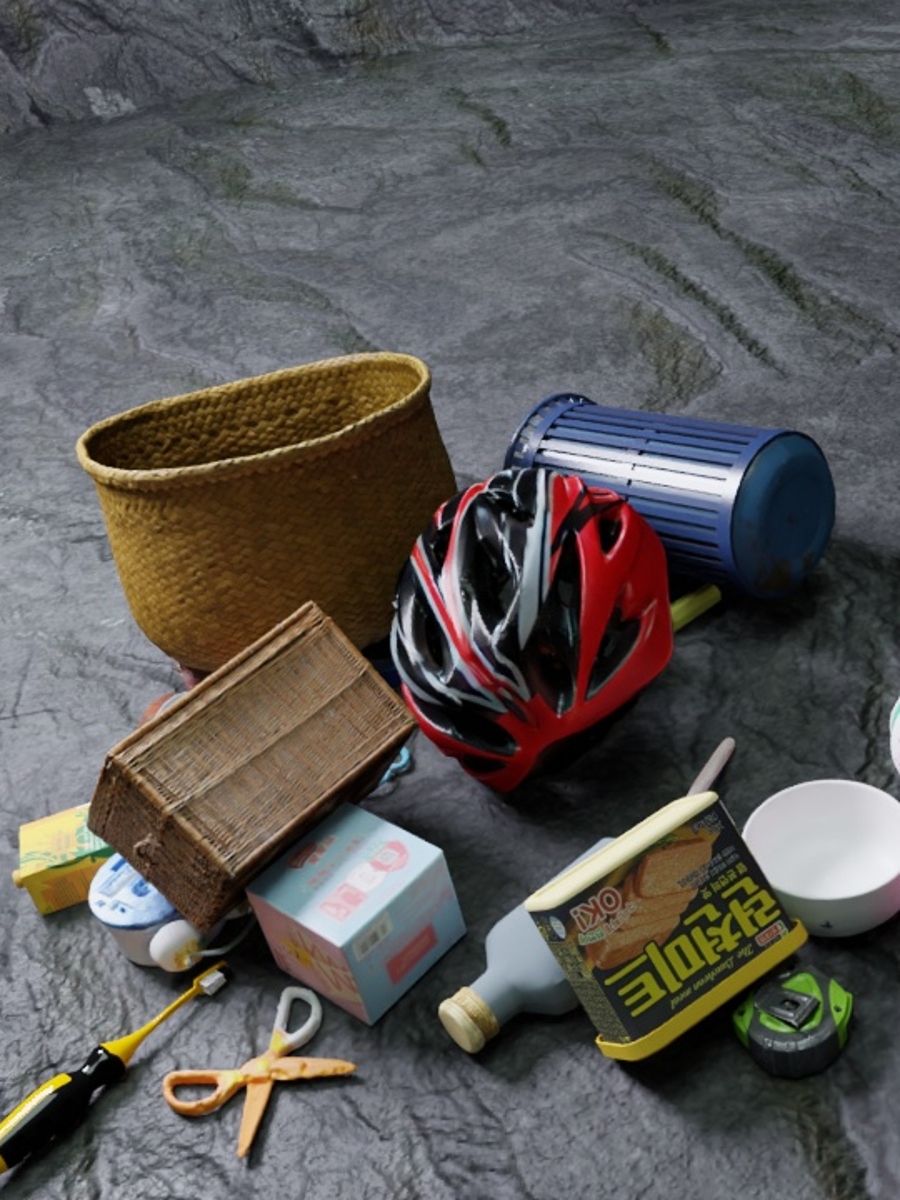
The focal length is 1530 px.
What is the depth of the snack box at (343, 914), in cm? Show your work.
Edge pixels: (292, 978), (430, 842)
Physical size across the line of sight: about 12.4 cm
Size in the image = sqrt((430 - 292)^2 + (978 - 842)^2) = 194 px
Depth = focal length * physical size / size in the image = 1530 * 12.4 / 194 = 97.8 cm
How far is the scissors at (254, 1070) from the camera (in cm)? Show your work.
Edge pixels: (174, 1112), (322, 1004)
Physical size across the line of sight: about 11.2 cm
Size in the image = sqrt((322 - 174)^2 + (1112 - 1004)^2) = 183 px
Depth = focal length * physical size / size in the image = 1530 * 11.2 / 183 = 93.6 cm
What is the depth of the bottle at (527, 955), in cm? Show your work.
Edge pixels: (612, 838), (462, 1049)
Physical size across the line of sight: about 15.9 cm
Size in the image = sqrt((612 - 462)^2 + (1049 - 838)^2) = 259 px
Depth = focal length * physical size / size in the image = 1530 * 15.9 / 259 = 93.9 cm
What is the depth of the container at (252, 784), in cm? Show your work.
Edge pixels: (130, 861), (365, 658)
Physical size across the line of sight: about 20.6 cm
Size in the image = sqrt((365 - 130)^2 + (861 - 658)^2) = 311 px
Depth = focal length * physical size / size in the image = 1530 * 20.6 / 311 = 101.3 cm
